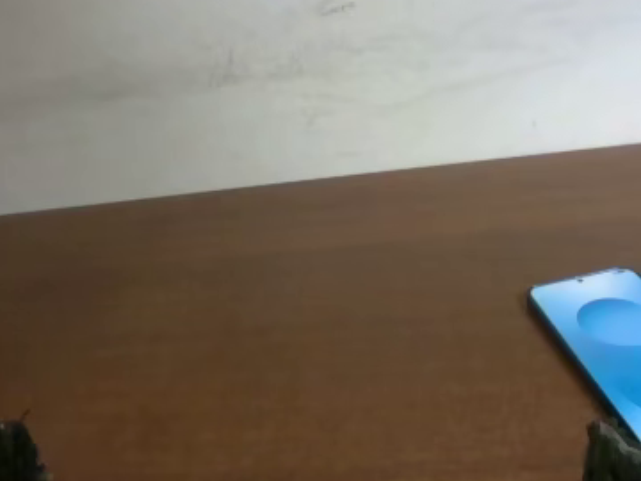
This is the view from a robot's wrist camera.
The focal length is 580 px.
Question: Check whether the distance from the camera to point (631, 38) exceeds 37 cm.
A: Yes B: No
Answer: A

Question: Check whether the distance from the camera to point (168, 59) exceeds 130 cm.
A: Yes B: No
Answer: B

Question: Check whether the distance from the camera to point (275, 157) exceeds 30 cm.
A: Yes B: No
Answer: A

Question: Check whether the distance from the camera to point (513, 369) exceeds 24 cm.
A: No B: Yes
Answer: B

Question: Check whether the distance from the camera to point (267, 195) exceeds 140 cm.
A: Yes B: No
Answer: B

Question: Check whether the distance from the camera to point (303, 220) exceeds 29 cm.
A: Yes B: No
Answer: A

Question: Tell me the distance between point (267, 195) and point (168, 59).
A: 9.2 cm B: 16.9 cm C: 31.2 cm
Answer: B

